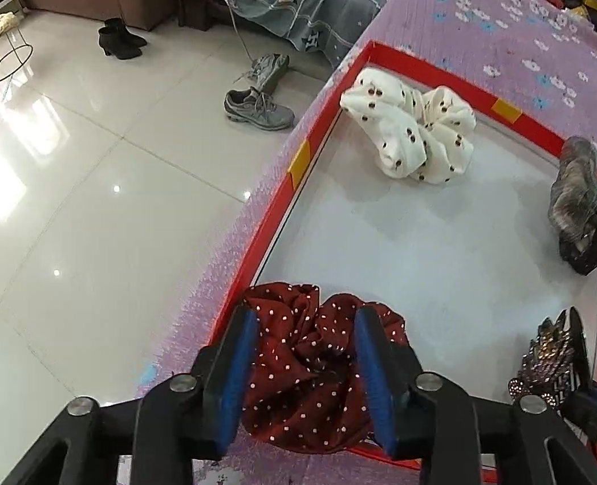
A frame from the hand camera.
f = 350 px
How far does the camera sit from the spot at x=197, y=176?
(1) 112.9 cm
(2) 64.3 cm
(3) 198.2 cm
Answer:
(1) 112.9 cm
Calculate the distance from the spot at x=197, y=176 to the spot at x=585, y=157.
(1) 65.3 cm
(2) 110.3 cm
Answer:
(2) 110.3 cm
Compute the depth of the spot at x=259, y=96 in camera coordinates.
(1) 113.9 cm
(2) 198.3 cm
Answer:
(1) 113.9 cm
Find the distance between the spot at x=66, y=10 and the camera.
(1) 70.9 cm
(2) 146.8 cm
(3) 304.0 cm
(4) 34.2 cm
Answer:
(2) 146.8 cm
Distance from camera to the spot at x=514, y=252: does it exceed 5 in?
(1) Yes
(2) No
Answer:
(1) Yes
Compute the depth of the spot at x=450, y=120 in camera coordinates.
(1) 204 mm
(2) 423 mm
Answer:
(1) 204 mm
